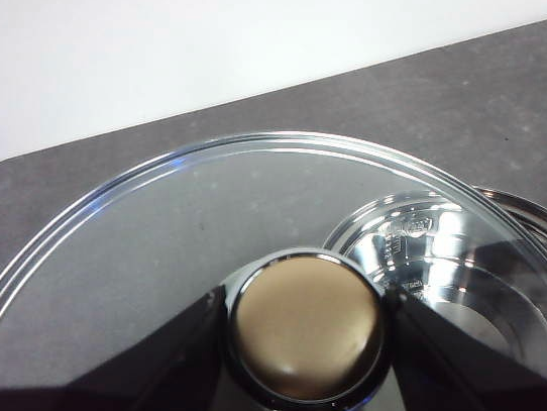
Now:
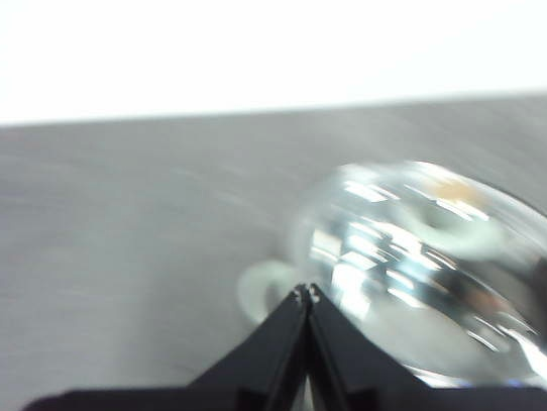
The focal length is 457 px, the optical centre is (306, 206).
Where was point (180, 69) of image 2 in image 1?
[176, 72]
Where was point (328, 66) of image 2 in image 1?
[326, 38]
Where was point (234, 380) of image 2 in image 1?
on the gripper
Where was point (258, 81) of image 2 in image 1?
[257, 68]
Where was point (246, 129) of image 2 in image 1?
[253, 122]
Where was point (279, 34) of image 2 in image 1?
[269, 17]
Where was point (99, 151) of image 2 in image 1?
[115, 173]
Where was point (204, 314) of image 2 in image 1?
hidden
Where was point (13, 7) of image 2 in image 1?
[0, 47]
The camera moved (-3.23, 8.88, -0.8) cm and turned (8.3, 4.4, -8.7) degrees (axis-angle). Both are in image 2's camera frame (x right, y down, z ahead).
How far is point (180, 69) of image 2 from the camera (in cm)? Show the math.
Same point in image 1: (176, 72)
Lens distortion: small
Without the rotation = (176, 72) rotated by (-8.3, -4.4, 8.7) degrees = (159, 119)
Disparity in y = 119 - 69 = 50 px
Pixels from centre = 119 - 206 = -87 px
Depth = (focal length · move down - pixels from centre · move ahead) / disparity = (457 · 8.88 - (-87) · (-0.8)) / 50 = (4058.16 - 69.6) / 50 = 3988.56 / 50 = 79.8 cm
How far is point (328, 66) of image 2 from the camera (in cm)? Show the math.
Same point in image 1: (326, 38)
Lens distortion: small
Without the rotation = (326, 38) rotated by (-8.3, -4.4, 8.7) degrees = (310, 112)
Disparity in y = 112 - 66 = 46 px
Pixels from centre = 112 - 206 = -94 px
Depth = (focal length · move down - pixels from centre · move ahead) / disparity = (457 · 8.88 - (-94) · (-0.8)) / 46 = (4058.16 - 75.2) / 46 = 3982.96 / 46 = 86.6 cm
